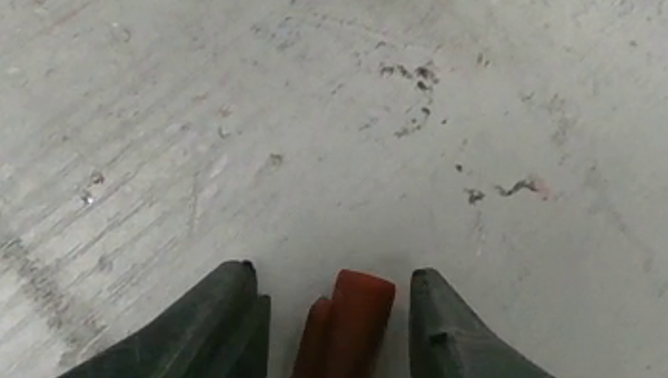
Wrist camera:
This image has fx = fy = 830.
> What's the depth to the spot at 376,48 in centimeters?
roughly 16.1 centimetres
> Does the spot at 262,273 lie beyond 9.1 centimetres of the camera? Write 1 for yes and 0 for no.
1
> Quick one: depth of the spot at 16,123 in centimeters?
roughly 15.2 centimetres
